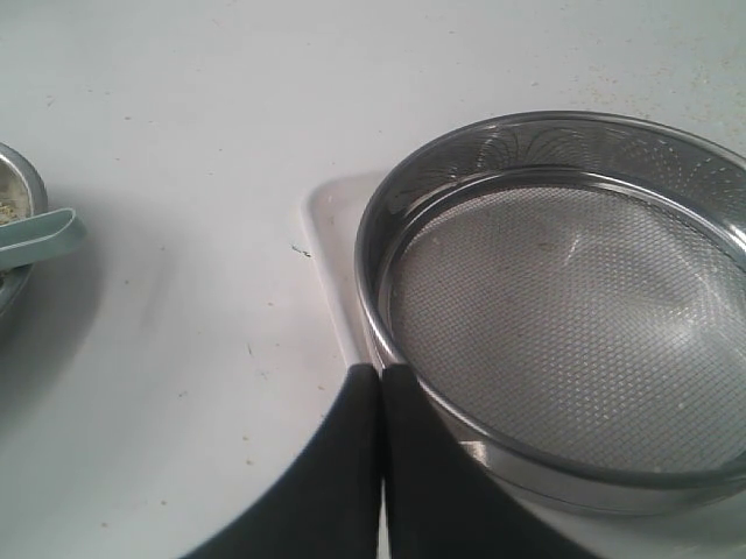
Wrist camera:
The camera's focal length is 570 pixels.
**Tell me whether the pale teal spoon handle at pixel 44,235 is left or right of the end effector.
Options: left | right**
left

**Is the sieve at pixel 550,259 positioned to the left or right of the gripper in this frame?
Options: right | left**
right

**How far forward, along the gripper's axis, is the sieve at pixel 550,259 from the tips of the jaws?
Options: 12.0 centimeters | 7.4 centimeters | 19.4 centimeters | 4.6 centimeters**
19.4 centimeters

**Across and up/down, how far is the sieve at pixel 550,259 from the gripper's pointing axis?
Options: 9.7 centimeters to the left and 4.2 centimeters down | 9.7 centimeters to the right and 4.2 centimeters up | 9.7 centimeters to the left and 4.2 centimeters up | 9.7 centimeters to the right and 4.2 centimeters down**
9.7 centimeters to the right and 4.2 centimeters down

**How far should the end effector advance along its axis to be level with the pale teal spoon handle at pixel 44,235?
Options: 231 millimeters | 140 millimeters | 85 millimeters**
140 millimeters

